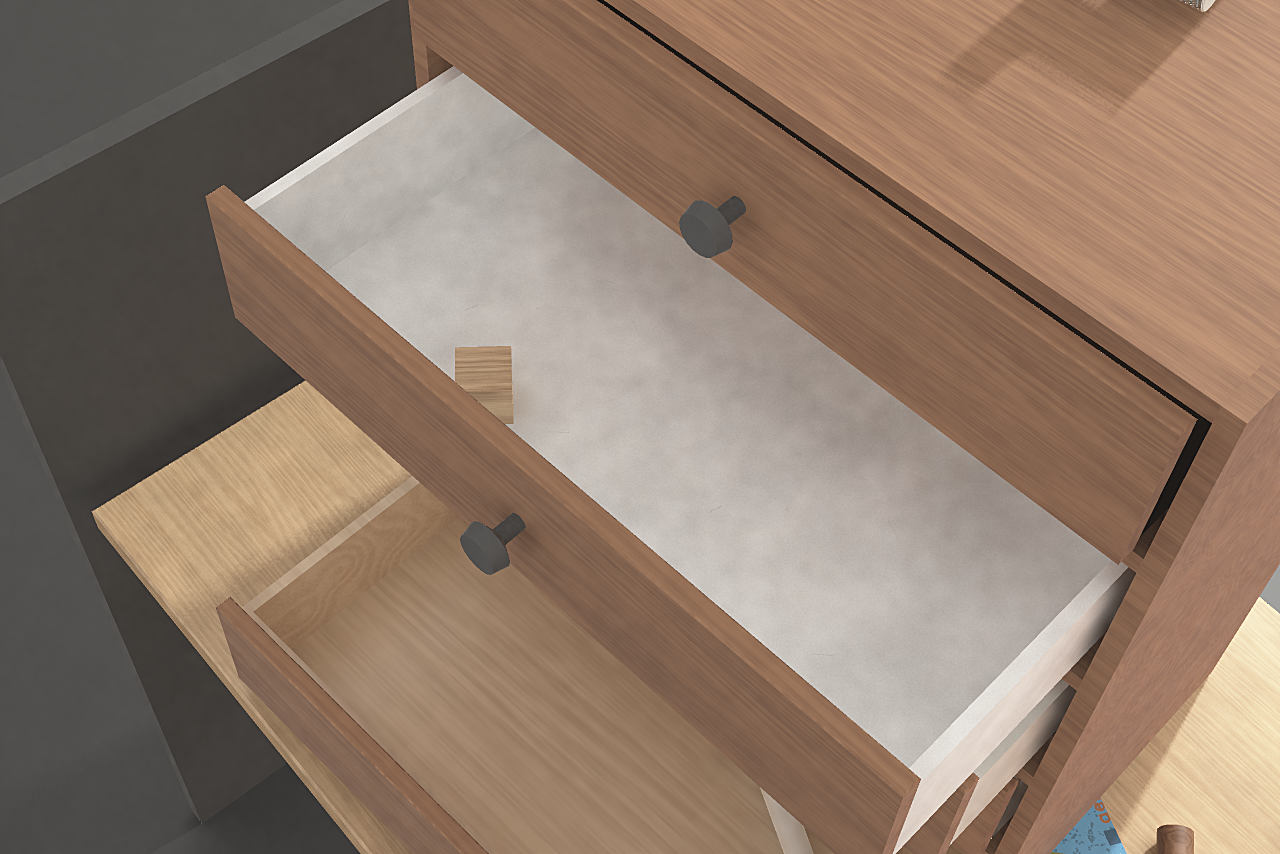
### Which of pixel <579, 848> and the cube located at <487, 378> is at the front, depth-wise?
The cube located at <487, 378>.

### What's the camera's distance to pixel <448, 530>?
133.7 cm.

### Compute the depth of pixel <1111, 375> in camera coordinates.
72.5 cm.

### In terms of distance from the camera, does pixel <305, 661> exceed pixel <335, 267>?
Yes.

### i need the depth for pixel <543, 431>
96.4 cm.

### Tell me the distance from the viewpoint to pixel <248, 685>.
125.5 cm.

